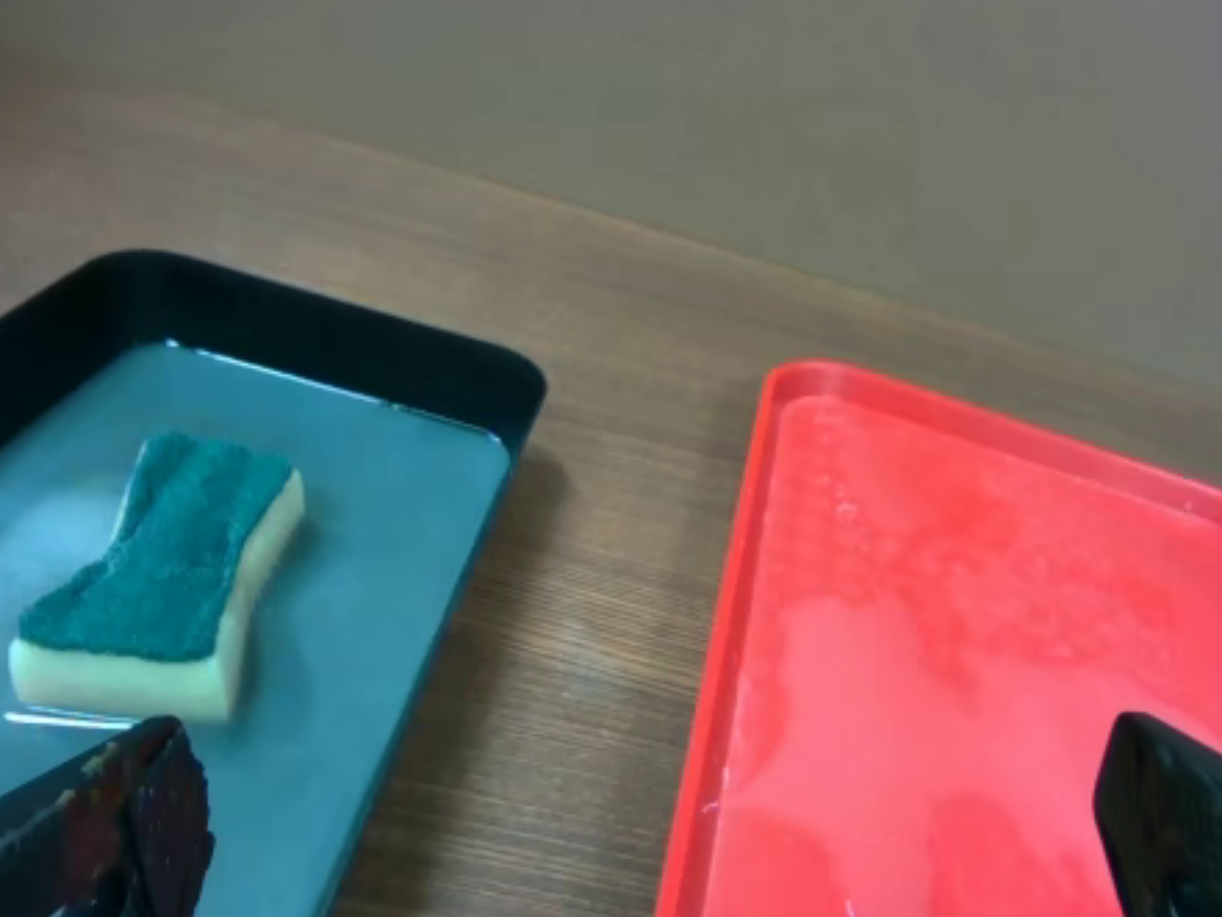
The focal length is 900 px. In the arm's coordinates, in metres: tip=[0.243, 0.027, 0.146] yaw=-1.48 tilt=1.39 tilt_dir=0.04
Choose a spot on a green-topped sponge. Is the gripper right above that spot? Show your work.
Green-topped sponge: pixel (131, 638)
Going straight down, the gripper lands: below the picture
Offset right in the picture ≈ -0.109 m
Offset up in the picture ≈ 0.103 m
Picture right, in the arm's axes = (cos(yaw), sin(yaw)) = (cos(-1.48), sin(-1.48)) = (0.091, -0.996)
Picture up, in the arm's axes = (-sin(yaw), cos(yaw)) = (0.996, 0.091)
Move = offset right × picture right + offset up × picture up = -0.109 × (0.091, -0.996) + 0.103 × (0.996, 0.091) = (0.093, 0.118) m
Goal = tip + move = (0.243, 0.027) + (0.093, 0.118) = (0.336, 0.145) m
Length of the move = √(0.093² + 0.118²) = 0.150 m
Lined up (within 0.02 m)? 0.150 ≥ 0.02, so no
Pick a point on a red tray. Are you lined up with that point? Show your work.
Red tray: pixel (998, 585)
Going straight down, the gripper lands: below the picture
Offset right in the picture ≈ 0.196 m
Offset up in the picture ≈ 0.222 m
Picture right, in the arm's axes = (cos(yaw), sin(yaw)) = (cos(-1.48), sin(-1.48)) = (0.091, -0.996)
Picture up, in the arm's axes = (-sin(yaw), cos(yaw)) = (0.996, 0.091)
Move = offset right × picture right + offset up × picture up = 0.196 × (0.091, -0.996) + 0.222 × (0.996, 0.091) = (0.239, -0.175) m
Goal = tip + move = (0.243, 0.027) + (0.239, -0.175) = (0.482, -0.148) m
Length of the move = √(0.239² + (-0.175)²) = 0.296 m
Lined up (within 0.02 m)? 0.296 ≥ 0.02, so no
